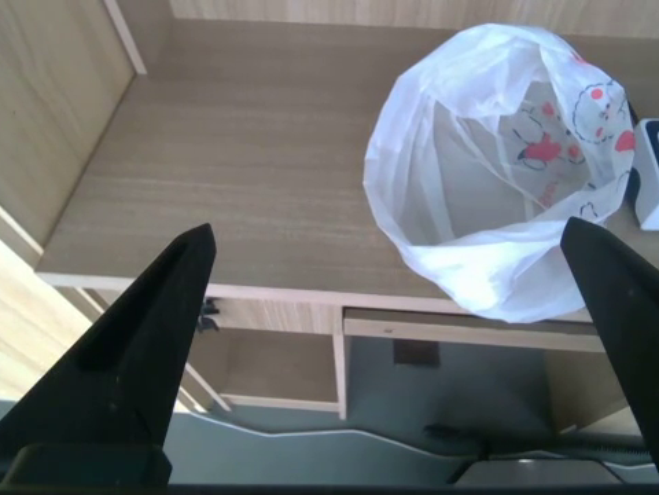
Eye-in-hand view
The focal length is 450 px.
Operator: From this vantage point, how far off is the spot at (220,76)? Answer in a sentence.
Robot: Relative to the camera, the spot at (220,76) sits at a depth of 630 millimeters.
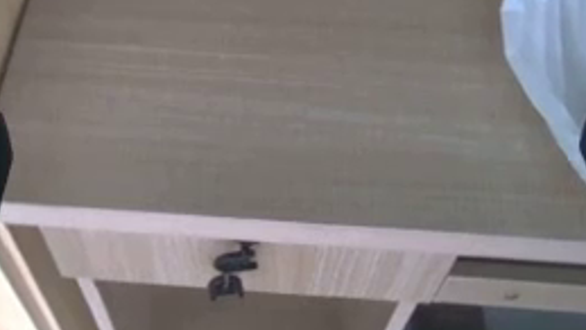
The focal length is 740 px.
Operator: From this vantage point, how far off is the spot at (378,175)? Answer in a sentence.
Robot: Relative to the camera, the spot at (378,175) sits at a depth of 466 millimeters.
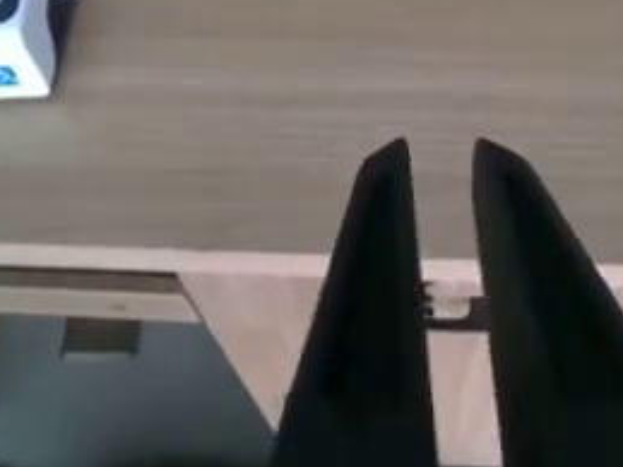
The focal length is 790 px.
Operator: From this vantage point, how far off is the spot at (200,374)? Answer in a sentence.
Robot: Relative to the camera, the spot at (200,374) sits at a depth of 1145 millimeters.
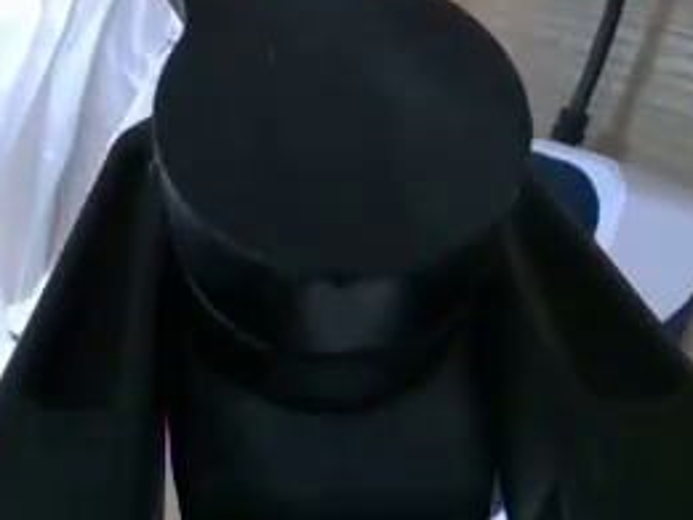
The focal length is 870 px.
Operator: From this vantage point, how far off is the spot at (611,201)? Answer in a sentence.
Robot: Relative to the camera, the spot at (611,201) sits at a depth of 207 millimeters.
